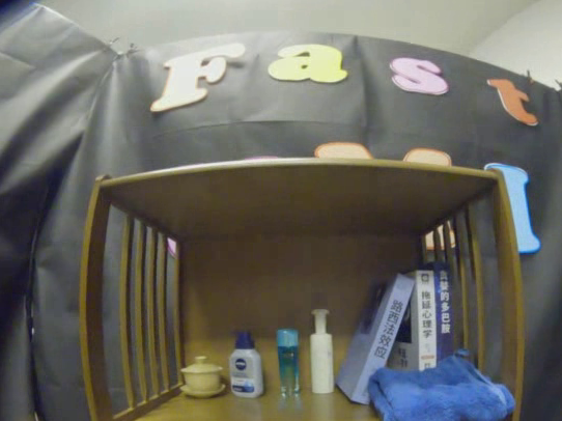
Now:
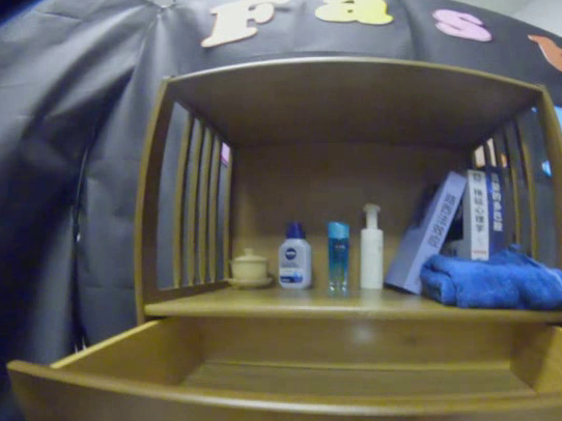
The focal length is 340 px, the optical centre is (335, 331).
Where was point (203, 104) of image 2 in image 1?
[142, 205]
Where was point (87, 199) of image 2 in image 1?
[38, 290]
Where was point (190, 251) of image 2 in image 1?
[140, 362]
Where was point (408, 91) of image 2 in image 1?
[353, 191]
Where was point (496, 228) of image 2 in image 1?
[443, 330]
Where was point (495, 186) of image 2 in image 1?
[443, 285]
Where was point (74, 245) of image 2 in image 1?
[29, 339]
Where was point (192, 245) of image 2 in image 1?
[142, 362]
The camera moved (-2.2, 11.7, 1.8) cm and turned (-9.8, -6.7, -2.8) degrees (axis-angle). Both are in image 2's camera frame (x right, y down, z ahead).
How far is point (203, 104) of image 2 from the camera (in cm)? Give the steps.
Match in image 1: (142, 205)
Lens distortion: too large to triangulate
Depth ≈ 40.2 cm
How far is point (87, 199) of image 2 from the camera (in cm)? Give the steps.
Match in image 1: (38, 290)
Lens distortion: too large to triangulate
Depth ≈ 58.3 cm
